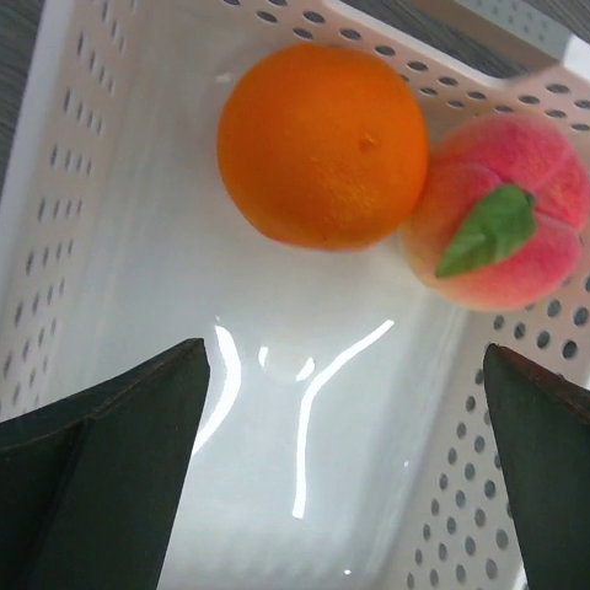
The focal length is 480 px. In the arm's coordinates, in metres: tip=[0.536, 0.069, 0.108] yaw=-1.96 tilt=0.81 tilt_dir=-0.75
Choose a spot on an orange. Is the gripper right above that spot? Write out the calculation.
Orange: at (322, 135)
Spot straight below the gripper: (283, 309)
Error right in the image ≈ 0.000 m
Error up in the image ≈ 0.068 m
Image right, in the arm's axes = (cos(yaw), sin(yaw)) = (cos(-1.96), sin(-1.96)) = (-0.379, -0.925)
Image up, in the arm's axes = (-sin(yaw), cos(yaw)) = (0.925, -0.379)
Move = error right × image right + error up × image up = 0.000 × (-0.379, -0.925) + 0.068 × (0.925, -0.379) = (0.063, -0.026) m
Target = tip + move = (0.536, 0.069) + (0.063, -0.026) = (0.599, 0.043) m
Distance to move = √(0.063² + (-0.026)²) = 0.068 m
Lined up (within 0.02 m)? 0.068 ≥ 0.02, so no
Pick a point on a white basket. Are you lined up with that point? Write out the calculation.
White basket: at (125, 255)
Spot straight below the gripper: (283, 309)
Error right in the image ≈ -0.067 m
Error up in the image ≈ 0.026 m
Image right, in the arm's axes = (cos(yaw), sin(yaw)) = (cos(-1.96), sin(-1.96)) = (-0.379, -0.925)
Image up, in the arm's axes = (-sin(yaw), cos(yaw)) = (0.925, -0.379)
Move = error right × image right + error up × image up = -0.067 × (-0.379, -0.925) + 0.026 × (0.925, -0.379) = (0.049, 0.052) m
Target = tip + move = (0.536, 0.069) + (0.049, 0.052) = (0.585, 0.121) m
Distance to move = √(0.049² + 0.052²) = 0.071 m
Lined up (within 0.02 m)? 0.071 ≥ 0.02, so no
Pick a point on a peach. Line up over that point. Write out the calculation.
Peach: at (492, 153)
Spot straight below the gripper: (283, 309)
Error right in the image ≈ 0.067 m
Error up in the image ≈ 0.066 m
Image right, in the arm's axes = (cos(yaw), sin(yaw)) = (cos(-1.96), sin(-1.96)) = (-0.379, -0.925)
Image up, in the arm's axes = (-sin(yaw), cos(yaw)) = (0.925, -0.379)
Move = error right × image right + error up × image up = 0.067 × (-0.379, -0.925) + 0.066 × (0.925, -0.379) = (0.036, -0.087) m
Target = tip + move = (0.536, 0.069) + (0.036, -0.087) = (0.572, -0.018) m
Distance to move = √(0.036² + (-0.087)²) = 0.094 m
Lined up to begin with (within 0.02 m)? 0.094 ≥ 0.02, so no
